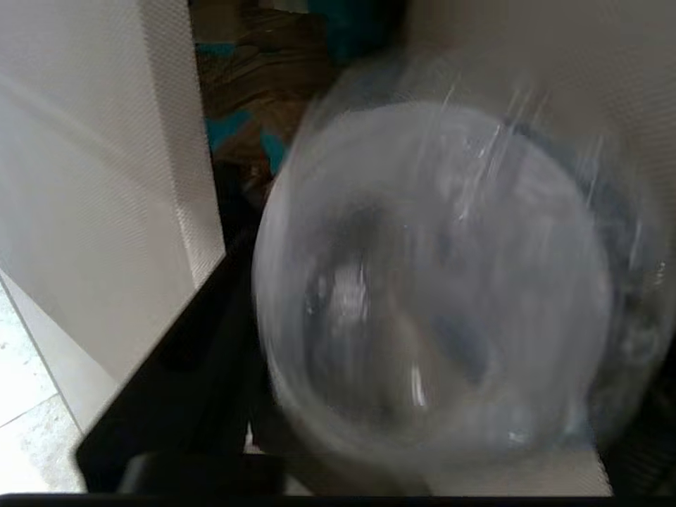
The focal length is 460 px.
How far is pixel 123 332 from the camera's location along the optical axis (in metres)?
0.25

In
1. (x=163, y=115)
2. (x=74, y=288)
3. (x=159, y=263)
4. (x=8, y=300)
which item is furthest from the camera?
(x=8, y=300)

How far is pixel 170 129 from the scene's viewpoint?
0.409 feet

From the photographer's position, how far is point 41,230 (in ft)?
0.85

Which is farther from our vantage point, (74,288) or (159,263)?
(74,288)

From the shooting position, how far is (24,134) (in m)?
0.20

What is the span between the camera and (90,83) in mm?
136

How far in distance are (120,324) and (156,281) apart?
0.08 meters

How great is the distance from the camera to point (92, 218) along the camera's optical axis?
194 millimetres

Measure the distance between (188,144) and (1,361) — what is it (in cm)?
72.0

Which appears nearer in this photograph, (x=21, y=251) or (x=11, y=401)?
(x=21, y=251)

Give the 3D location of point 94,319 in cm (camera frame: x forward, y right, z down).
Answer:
(28.3, -14.5, 3.9)

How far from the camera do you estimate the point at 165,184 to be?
0.14 metres

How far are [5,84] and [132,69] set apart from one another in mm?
101

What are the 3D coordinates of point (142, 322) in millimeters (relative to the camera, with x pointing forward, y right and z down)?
(221, -91, 33)

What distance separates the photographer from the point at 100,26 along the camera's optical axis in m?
0.12

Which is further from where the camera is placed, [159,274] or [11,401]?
[11,401]

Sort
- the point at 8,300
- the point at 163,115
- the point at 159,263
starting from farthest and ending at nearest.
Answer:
the point at 8,300 > the point at 159,263 > the point at 163,115

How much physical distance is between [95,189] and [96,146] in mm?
25

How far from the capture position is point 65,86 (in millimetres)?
148

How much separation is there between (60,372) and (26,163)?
2.028ft

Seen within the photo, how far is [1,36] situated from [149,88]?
89 millimetres

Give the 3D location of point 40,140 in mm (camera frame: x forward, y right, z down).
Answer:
(187, -115, -44)
